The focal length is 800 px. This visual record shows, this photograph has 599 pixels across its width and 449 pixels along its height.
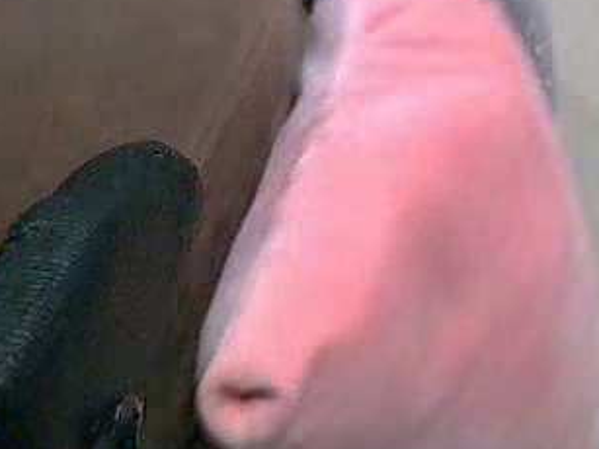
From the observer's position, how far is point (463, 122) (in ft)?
0.902

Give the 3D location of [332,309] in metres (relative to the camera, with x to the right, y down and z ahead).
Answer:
(0.009, 0.023, 0.225)

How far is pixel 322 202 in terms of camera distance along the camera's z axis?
9.54 inches

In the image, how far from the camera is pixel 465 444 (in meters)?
0.281

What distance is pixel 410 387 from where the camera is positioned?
24.7 cm

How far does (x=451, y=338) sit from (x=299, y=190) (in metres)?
0.070

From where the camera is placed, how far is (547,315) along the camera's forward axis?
0.311m

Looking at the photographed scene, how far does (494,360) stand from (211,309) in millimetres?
105

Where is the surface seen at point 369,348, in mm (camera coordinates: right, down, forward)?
(20, 35, 231)

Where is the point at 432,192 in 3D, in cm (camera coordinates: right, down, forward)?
(4.3, -1.0, 25.6)

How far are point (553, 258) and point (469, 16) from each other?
10.2 centimetres

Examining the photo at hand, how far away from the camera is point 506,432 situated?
30.1 cm

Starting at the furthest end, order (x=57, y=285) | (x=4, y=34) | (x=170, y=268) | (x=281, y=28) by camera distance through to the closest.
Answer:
(x=281, y=28), (x=4, y=34), (x=170, y=268), (x=57, y=285)

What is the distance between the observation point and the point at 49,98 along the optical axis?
21.5cm

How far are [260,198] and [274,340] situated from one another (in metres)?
0.056

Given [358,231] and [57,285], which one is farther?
[358,231]

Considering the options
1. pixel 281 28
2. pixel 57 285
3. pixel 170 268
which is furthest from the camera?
pixel 281 28

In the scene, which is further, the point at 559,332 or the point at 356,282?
the point at 559,332

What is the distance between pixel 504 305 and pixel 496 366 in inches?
0.83

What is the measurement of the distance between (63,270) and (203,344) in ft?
0.529

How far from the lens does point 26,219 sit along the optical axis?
3.22 inches

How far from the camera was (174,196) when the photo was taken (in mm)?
96

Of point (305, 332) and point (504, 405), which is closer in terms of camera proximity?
point (305, 332)
